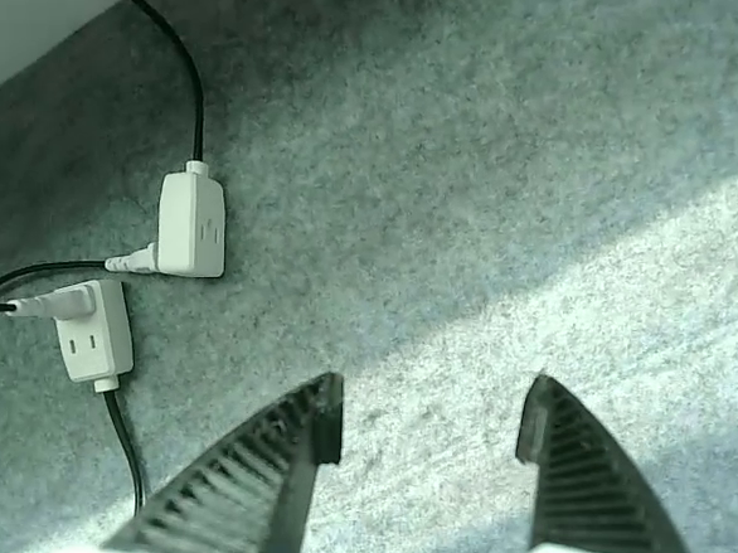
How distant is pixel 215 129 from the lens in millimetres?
310

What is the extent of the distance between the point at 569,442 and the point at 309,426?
49mm

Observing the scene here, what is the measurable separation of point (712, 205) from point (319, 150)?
0.19m

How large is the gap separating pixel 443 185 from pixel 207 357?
15.0cm

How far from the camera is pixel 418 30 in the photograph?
11.31 inches

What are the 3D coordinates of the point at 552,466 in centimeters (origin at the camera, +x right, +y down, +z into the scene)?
(3.2, 3.3, 9.8)

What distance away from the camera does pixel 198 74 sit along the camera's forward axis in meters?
0.32

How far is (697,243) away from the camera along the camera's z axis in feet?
0.81

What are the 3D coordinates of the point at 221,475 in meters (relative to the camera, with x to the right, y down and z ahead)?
(-0.024, 0.032, 0.093)

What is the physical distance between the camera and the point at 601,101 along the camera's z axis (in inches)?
10.32

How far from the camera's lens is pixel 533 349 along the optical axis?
0.850 ft

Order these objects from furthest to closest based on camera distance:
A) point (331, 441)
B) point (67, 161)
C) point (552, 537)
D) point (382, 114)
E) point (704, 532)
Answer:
1. point (67, 161)
2. point (382, 114)
3. point (704, 532)
4. point (331, 441)
5. point (552, 537)

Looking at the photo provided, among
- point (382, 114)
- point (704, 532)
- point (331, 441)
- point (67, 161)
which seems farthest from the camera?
point (67, 161)

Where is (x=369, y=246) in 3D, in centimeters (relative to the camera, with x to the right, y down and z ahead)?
(0.0, -1.5, 28.3)

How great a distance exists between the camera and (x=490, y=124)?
274mm

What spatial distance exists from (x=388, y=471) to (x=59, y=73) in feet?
0.96

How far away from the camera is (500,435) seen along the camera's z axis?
259 millimetres

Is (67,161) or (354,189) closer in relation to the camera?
(354,189)

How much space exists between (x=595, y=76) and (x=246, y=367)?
0.22m

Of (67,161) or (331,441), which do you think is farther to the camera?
(67,161)

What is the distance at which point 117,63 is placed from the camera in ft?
1.09

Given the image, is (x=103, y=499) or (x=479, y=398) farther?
(x=103, y=499)

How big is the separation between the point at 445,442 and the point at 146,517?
198 millimetres
